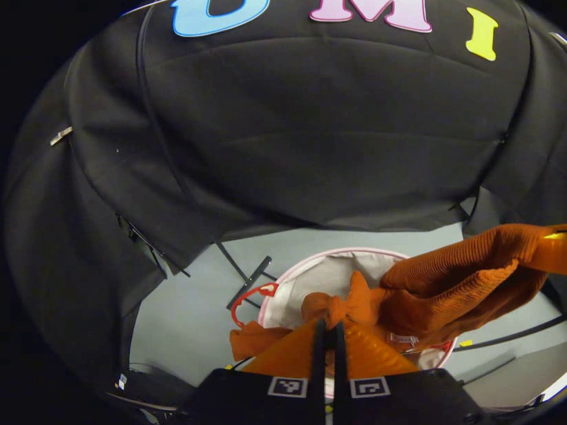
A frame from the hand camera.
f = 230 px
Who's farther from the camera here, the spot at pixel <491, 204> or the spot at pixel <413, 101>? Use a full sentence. As for the spot at pixel <491, 204> and the spot at pixel <413, 101>, the farther away is the spot at pixel <491, 204>.
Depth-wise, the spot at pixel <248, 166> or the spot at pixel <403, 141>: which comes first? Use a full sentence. Comparing the spot at pixel <248, 166> and the spot at pixel <403, 141>, the smaller distance from the camera belongs to the spot at pixel <403, 141>.
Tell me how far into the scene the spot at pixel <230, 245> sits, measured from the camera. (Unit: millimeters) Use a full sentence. From where the picture was taken, the spot at pixel <230, 245> is about 1152 millimeters away.
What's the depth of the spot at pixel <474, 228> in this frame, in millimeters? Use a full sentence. In this image, the depth of the spot at pixel <474, 228> is roughly 611 millimeters.
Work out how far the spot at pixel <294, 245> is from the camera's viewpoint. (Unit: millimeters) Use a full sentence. The spot at pixel <294, 245> lies at roughly 1022 millimeters from the camera.
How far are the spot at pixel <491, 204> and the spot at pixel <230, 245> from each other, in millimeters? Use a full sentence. In the real scene, the spot at pixel <491, 204> and the spot at pixel <230, 245> are separated by 1215 millimeters, point to point.
